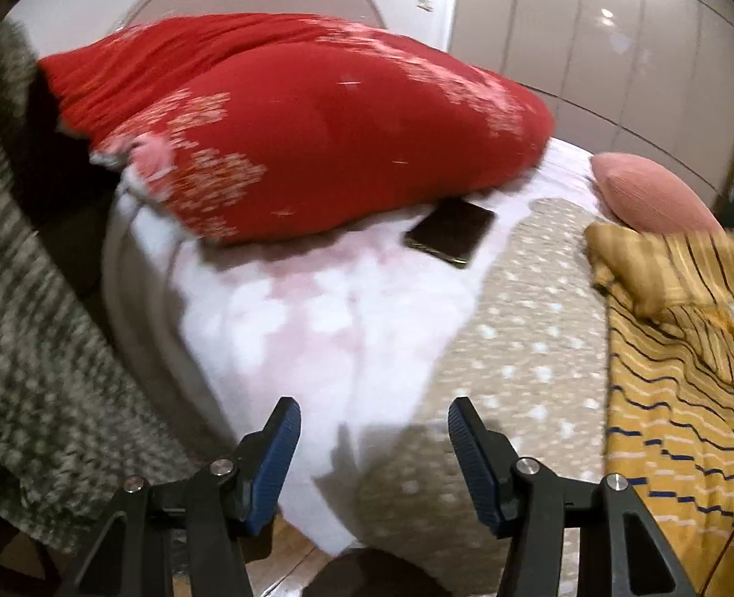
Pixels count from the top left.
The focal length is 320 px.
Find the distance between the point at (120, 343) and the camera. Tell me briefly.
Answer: 263 mm from the camera.
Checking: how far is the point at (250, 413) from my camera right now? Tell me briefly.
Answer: 201 mm from the camera.
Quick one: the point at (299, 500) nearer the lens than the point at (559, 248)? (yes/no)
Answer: Yes.
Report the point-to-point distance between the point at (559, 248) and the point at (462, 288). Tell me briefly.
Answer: Close to 187 mm.
